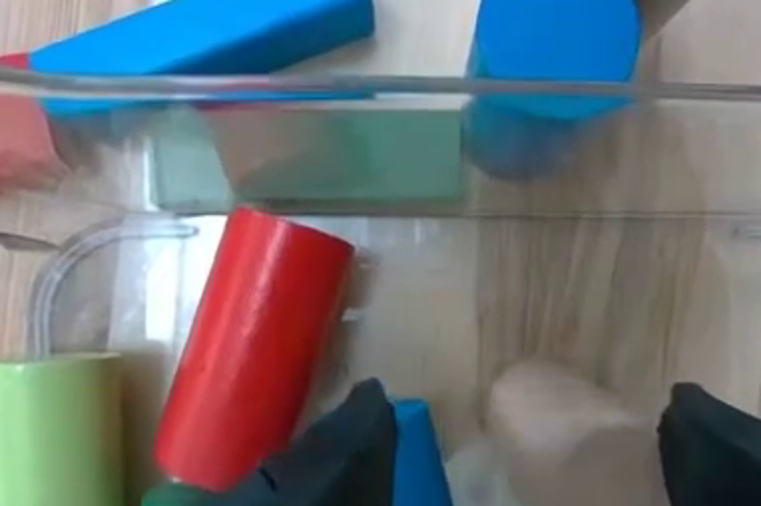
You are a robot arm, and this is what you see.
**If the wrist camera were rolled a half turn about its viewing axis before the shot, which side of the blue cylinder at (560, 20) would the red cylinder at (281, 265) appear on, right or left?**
right

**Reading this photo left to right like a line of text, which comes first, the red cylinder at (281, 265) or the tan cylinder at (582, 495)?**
the red cylinder

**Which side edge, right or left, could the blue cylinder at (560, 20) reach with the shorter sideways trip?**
right

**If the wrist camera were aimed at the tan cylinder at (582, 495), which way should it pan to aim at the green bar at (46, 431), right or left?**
left

